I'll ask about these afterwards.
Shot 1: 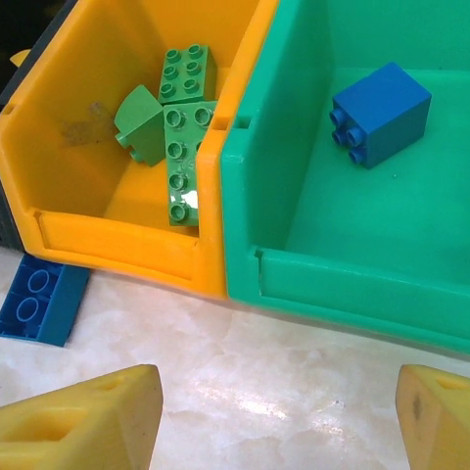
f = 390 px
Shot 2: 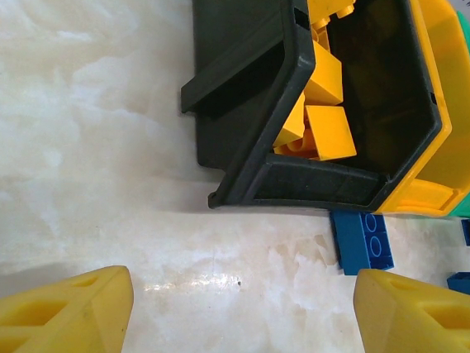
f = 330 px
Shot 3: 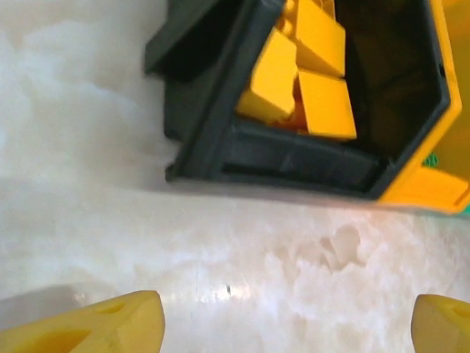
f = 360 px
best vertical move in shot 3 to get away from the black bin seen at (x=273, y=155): down
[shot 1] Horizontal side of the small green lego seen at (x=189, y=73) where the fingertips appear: right
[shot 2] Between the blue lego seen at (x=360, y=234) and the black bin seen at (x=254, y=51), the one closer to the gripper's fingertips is the black bin.
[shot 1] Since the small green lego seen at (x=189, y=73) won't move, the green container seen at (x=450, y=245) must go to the left in the image to meet it.
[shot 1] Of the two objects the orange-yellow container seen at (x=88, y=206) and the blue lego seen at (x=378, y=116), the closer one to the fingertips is the blue lego.
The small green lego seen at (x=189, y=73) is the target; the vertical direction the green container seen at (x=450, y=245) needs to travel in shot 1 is up.
